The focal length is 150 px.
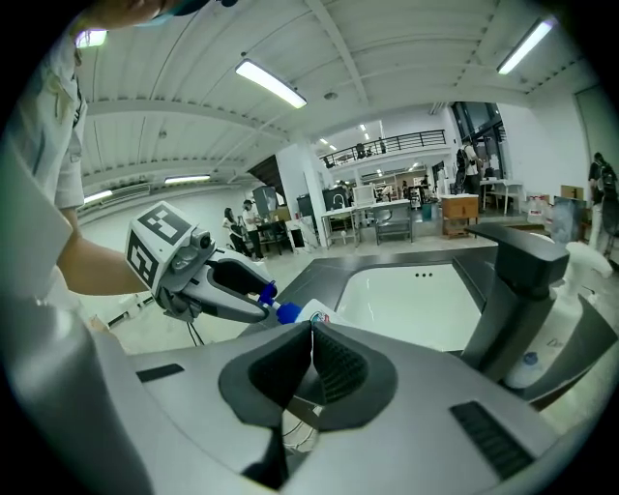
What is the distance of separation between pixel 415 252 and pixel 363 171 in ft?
15.699

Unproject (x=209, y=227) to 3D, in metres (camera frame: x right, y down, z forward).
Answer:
(-3.046, -0.641, 3.797)

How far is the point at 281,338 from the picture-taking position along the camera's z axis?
0.077 metres

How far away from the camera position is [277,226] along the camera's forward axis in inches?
149.20

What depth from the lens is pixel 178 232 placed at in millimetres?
137

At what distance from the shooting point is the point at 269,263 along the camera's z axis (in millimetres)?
3295

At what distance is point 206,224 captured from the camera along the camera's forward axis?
3736mm

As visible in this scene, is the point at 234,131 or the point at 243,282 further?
the point at 234,131

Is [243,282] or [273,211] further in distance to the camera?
[273,211]

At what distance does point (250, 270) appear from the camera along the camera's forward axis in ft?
0.673

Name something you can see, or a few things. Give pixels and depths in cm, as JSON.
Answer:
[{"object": "cap", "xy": [287, 312], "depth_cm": 18.0}]

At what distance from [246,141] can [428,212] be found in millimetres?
4345

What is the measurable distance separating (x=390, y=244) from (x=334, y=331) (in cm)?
295.8

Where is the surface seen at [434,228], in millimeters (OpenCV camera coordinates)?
(2482, -420, 2449)

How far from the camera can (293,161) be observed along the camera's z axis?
11.339 feet

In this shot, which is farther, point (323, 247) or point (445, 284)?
point (323, 247)

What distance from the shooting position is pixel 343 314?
31.2cm

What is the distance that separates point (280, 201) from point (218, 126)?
2.568 meters
